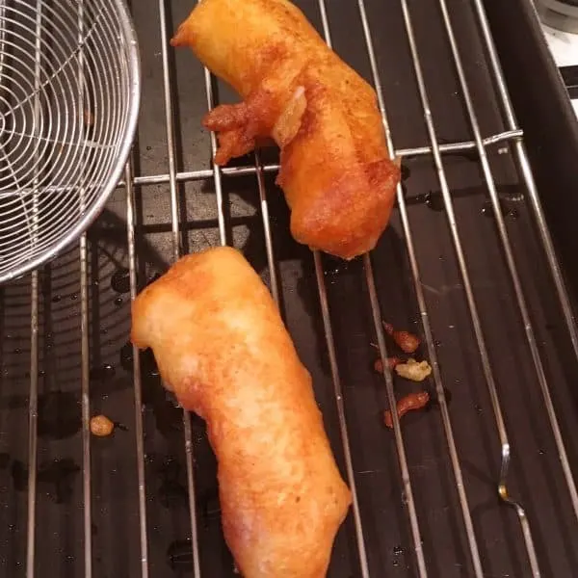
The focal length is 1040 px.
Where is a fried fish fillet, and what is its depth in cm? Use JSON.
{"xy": [247, 412], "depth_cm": 33.6}
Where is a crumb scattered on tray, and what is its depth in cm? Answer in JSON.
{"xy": [413, 370], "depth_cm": 38.0}
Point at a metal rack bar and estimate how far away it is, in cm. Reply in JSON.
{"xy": [275, 167], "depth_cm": 40.6}
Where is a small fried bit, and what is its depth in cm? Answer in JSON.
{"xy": [407, 406], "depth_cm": 37.6}
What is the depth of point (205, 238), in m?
0.405
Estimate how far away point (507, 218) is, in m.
0.405
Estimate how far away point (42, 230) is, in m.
0.384
